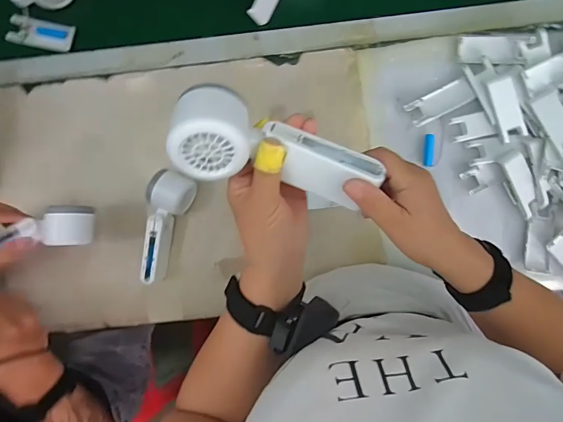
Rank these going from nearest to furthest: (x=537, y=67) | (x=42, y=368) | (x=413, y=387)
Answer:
(x=413, y=387) → (x=537, y=67) → (x=42, y=368)

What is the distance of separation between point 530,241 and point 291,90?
1.426ft

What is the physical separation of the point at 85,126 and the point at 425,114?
54.4 cm

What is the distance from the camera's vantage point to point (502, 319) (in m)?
0.352

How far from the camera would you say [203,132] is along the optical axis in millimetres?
272

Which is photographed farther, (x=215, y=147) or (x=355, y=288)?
(x=355, y=288)

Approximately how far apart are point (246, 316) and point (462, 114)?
0.432m

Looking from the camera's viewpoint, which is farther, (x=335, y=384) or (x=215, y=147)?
(x=215, y=147)

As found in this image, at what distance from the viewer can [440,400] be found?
235 mm

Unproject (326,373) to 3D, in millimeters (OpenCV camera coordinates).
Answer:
(32, 106, 262)

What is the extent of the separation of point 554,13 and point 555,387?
1.850 feet

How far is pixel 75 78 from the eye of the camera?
25.18 inches

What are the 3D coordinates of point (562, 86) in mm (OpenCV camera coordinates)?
(404, -178, 487)

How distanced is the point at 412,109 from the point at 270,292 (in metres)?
0.380

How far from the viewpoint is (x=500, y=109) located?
20.20 inches

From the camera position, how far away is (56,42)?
25.16 inches

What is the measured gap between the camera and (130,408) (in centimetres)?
82.6

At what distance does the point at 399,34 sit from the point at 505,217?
0.323 m

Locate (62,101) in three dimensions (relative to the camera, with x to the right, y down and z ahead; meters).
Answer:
(-0.346, -0.181, 0.651)

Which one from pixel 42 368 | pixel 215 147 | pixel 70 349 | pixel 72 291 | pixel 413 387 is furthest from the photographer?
pixel 70 349

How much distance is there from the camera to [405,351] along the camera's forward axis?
272 millimetres

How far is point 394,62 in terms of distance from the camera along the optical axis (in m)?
0.559

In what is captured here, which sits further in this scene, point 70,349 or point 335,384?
point 70,349
